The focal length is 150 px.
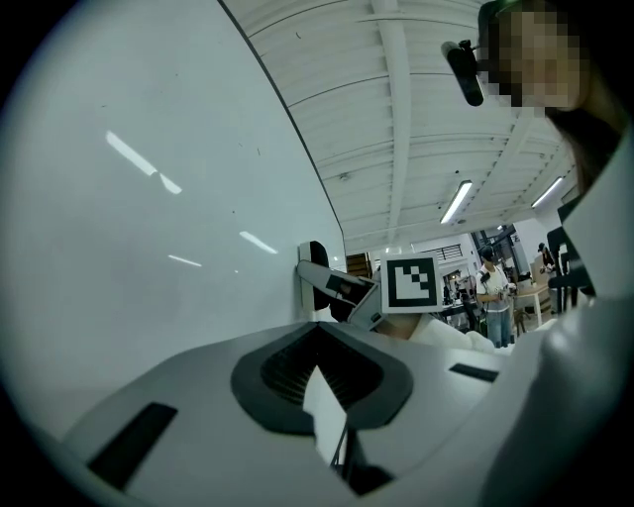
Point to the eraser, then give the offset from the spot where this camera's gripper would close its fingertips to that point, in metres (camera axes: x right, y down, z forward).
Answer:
[319,251], offset (-0.005, -0.055, 0.141)

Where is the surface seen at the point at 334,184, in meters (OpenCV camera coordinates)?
(0.240, -0.959, 2.007)

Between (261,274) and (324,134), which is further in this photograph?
(324,134)

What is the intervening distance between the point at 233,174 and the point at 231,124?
0.067 metres

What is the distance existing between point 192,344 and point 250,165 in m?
0.183

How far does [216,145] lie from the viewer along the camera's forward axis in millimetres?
107

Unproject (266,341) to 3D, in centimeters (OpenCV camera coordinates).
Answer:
(-2.8, 5.0, 7.4)

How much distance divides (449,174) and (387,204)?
1132mm

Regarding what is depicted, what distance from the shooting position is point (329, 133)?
4.279ft

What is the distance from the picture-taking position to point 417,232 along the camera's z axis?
10.513 ft

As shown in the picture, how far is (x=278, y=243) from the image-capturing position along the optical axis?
197 millimetres

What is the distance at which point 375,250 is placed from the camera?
3.749 m

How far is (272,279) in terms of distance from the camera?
0.171 metres

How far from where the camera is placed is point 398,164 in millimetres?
1640

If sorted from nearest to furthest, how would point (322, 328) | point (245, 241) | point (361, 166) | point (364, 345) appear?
point (364, 345), point (322, 328), point (245, 241), point (361, 166)

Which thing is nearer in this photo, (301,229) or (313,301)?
(313,301)

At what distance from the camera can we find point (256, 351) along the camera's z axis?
6.4 cm

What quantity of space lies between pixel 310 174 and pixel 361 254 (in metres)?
3.617
